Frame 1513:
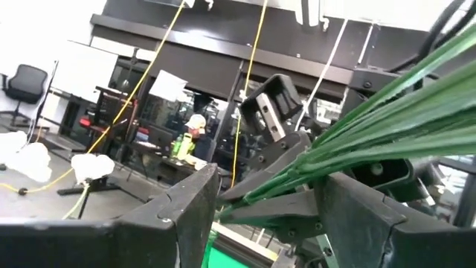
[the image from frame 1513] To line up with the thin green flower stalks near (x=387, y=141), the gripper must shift right.
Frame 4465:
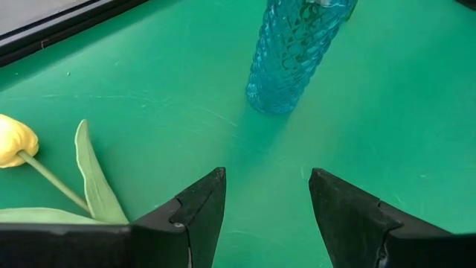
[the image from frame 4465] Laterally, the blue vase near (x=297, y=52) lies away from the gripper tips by 1.2 in right.
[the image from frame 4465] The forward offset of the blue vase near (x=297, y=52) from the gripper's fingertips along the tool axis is 3.1 in.
